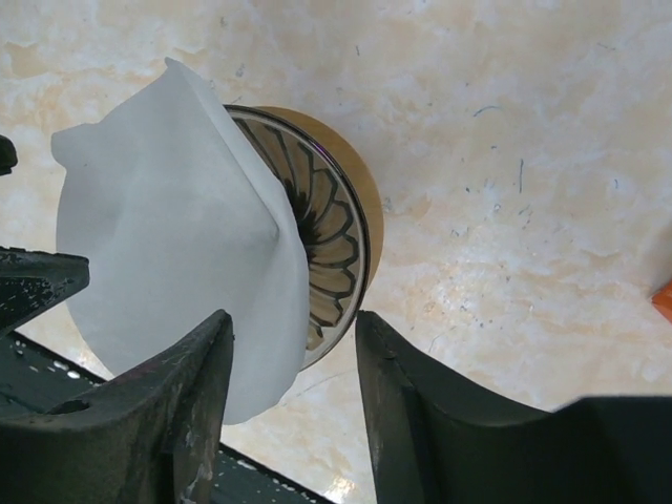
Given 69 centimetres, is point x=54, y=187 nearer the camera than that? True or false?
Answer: True
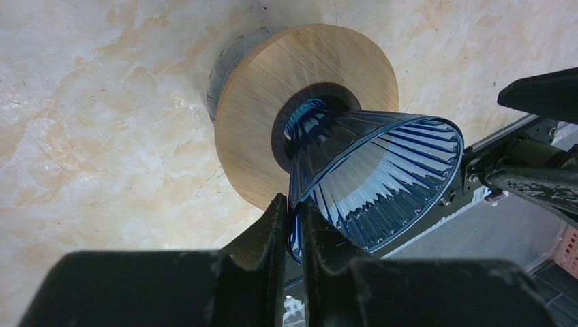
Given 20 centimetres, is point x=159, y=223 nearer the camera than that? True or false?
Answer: False
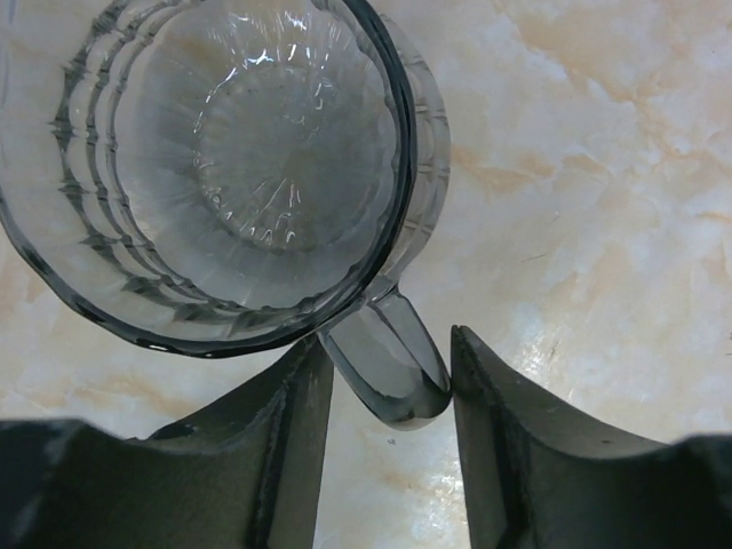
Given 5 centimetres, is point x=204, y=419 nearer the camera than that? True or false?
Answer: False
